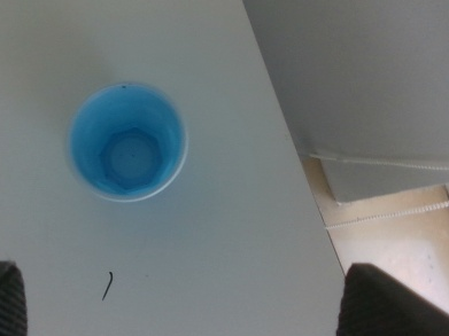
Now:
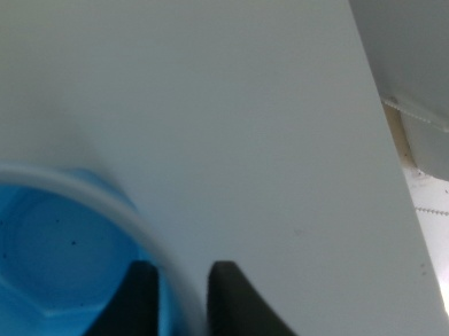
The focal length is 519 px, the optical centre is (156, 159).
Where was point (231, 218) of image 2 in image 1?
[206, 115]
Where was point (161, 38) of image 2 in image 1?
[176, 39]
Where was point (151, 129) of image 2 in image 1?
[171, 76]
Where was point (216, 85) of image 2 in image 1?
[199, 58]
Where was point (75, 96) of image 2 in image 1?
[138, 62]
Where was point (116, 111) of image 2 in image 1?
[156, 69]
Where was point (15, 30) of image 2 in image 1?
[113, 34]
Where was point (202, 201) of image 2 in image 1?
[193, 108]
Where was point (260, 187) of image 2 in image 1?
[219, 102]
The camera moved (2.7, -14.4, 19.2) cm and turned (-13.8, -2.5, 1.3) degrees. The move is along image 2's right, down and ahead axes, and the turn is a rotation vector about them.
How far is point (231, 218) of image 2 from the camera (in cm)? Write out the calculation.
Match in image 1: (206, 115)
Lens distortion: small
Corrected for the turn = (206, 115) rotated by (13.8, 2.5, -1.3) degrees = (230, -18)
Shift in y = -18 - 218 = -236 px
Pixels from centre = -18 - 159 = -177 px
Depth = (focal length × move down - pixels from centre × move ahead) / shift = (519 × (-14.4) - (-177) × 19.2) / (-236) = (-7473.6 - (-3398.4)) / (-236) = -4075.2 / (-236) = 17.3 cm
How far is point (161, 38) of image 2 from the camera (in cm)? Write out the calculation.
Match in image 1: (176, 39)
Lens distortion: small
Corrected for the turn = (176, 39) rotated by (13.8, 2.5, -1.3) degrees = (197, -105)
Shift in y = -105 - 38 = -143 px
Pixels from centre = -105 - 159 = -264 px
Depth = (focal length × move down - pixels from centre × move ahead) / shift = (519 × (-14.4) - (-264) × 19.2) / (-143) = (-7473.6 - (-5068.8)) / (-143) = -2404.8 / (-143) = 16.8 cm
